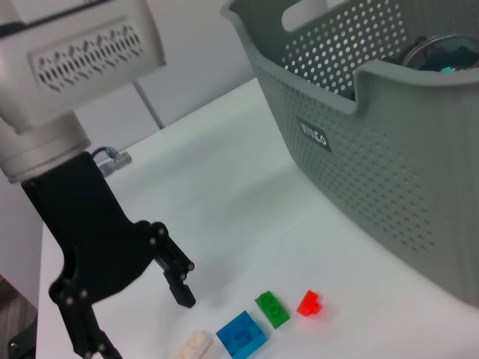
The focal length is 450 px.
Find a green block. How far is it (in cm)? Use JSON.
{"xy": [266, 302], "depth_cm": 38.6}
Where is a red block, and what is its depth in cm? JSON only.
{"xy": [310, 307], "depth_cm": 36.5}
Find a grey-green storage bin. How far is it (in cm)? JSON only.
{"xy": [391, 153], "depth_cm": 28.0}
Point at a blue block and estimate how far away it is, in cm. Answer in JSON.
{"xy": [242, 336], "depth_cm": 37.0}
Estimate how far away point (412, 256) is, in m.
0.348
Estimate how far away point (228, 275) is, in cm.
44.5
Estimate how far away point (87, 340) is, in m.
0.313
